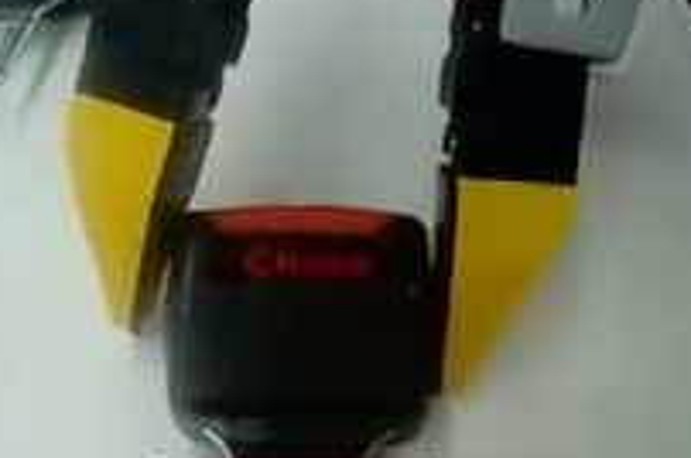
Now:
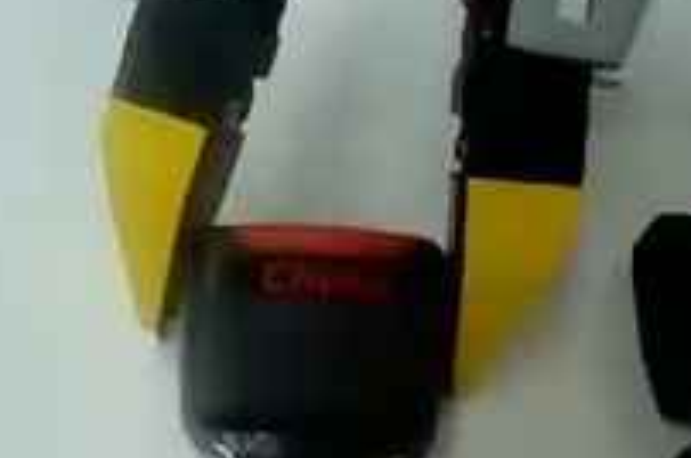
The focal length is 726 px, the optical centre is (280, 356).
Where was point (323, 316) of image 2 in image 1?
moved
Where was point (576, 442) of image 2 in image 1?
out of view
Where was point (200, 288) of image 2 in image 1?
moved
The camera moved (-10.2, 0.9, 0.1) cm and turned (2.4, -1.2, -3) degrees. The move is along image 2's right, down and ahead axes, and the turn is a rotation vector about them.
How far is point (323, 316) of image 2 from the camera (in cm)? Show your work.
Same point in image 1: it moved, so can't triangulate
Depth by eye ≈ 13.0 cm
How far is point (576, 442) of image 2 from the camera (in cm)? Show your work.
Same point in image 1: out of view, so can't triangulate
Depth by eye ≈ 14.3 cm
